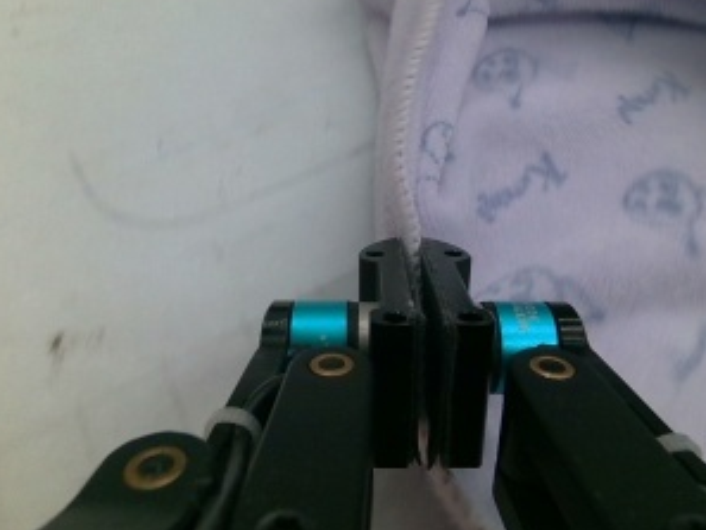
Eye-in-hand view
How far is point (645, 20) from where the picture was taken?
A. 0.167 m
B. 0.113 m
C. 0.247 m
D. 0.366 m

A

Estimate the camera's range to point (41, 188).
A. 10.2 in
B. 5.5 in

B

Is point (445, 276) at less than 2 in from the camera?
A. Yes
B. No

B

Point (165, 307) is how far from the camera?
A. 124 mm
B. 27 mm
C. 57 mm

A

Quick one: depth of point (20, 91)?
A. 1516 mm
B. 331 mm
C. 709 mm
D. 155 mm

D

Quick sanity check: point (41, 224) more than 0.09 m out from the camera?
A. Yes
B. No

A

